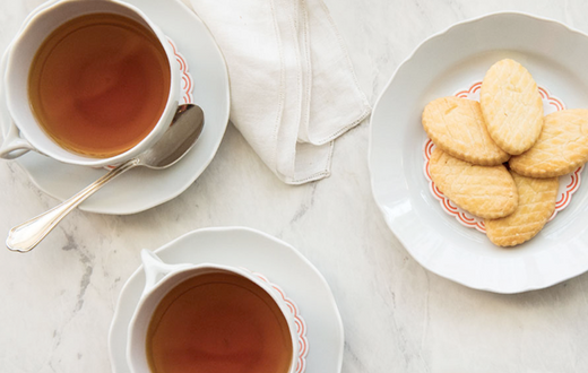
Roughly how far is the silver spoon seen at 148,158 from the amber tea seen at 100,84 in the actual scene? Around 0.052 m, point to point.
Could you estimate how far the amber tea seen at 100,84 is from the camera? Looks like 0.498 m.
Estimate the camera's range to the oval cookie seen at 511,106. It's roughly 0.507 m from the lens.
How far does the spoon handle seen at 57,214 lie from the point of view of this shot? That's 0.509 m.
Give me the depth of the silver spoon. Close to 0.506 m.
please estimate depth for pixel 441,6 The camera is 0.542 m from pixel 441,6.
